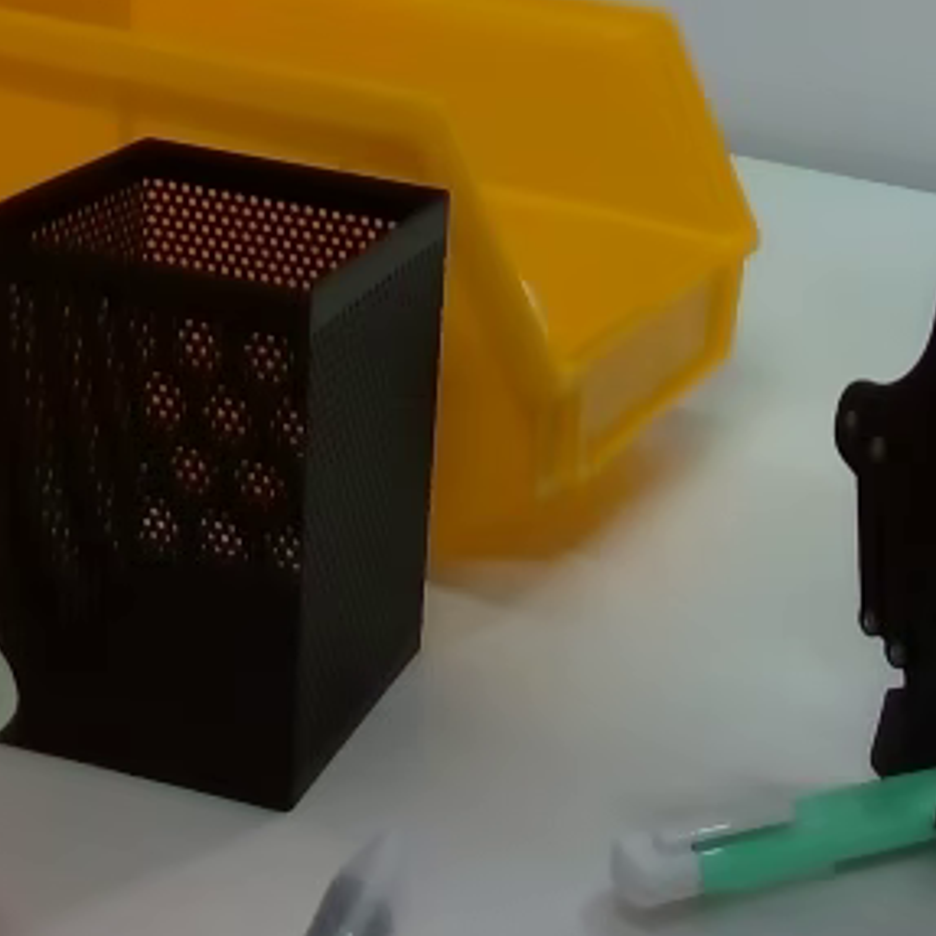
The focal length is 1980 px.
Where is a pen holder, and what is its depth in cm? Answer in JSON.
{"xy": [200, 471], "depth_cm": 36.9}
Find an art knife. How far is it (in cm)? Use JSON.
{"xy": [784, 846], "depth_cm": 37.4}
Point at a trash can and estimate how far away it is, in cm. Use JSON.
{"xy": [265, 79], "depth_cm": 45.7}
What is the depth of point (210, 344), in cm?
35.9
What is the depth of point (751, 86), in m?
0.910
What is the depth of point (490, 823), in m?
0.393
